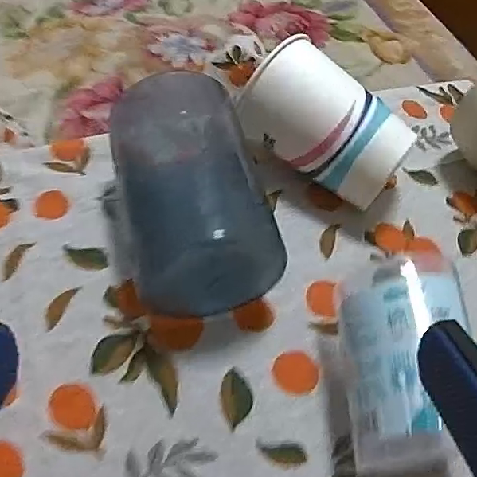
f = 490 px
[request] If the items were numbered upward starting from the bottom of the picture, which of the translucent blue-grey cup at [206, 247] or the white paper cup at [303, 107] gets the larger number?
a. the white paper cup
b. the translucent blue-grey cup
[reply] a. the white paper cup
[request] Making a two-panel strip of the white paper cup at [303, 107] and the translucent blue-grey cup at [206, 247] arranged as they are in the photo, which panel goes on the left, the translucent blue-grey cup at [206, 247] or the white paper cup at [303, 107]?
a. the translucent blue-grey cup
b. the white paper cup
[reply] a. the translucent blue-grey cup
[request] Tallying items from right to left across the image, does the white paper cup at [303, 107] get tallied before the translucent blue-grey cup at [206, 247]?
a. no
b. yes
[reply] b. yes
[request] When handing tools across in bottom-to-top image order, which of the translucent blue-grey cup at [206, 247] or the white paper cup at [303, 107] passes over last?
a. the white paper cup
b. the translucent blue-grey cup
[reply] a. the white paper cup
